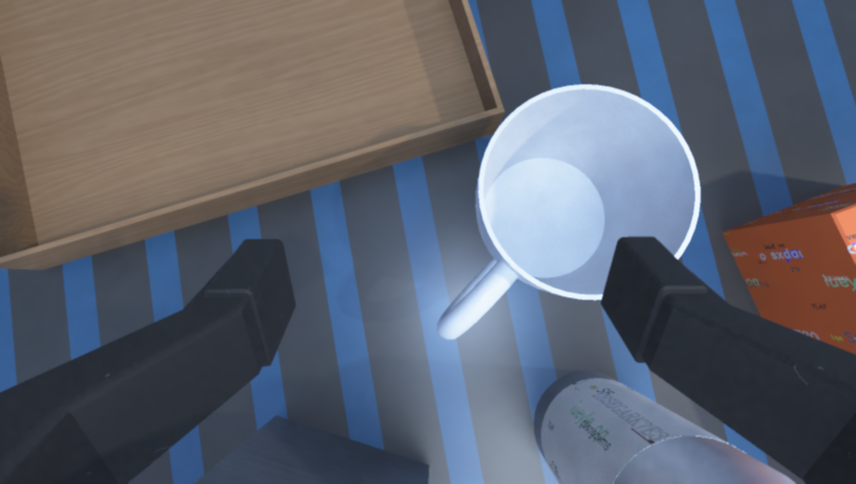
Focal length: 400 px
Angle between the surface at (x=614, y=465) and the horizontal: 90°
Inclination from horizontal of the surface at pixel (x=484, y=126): 90°
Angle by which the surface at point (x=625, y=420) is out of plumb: 0°
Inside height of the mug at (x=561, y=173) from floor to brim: 6.3cm
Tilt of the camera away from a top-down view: 6°
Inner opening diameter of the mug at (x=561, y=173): 7.5cm
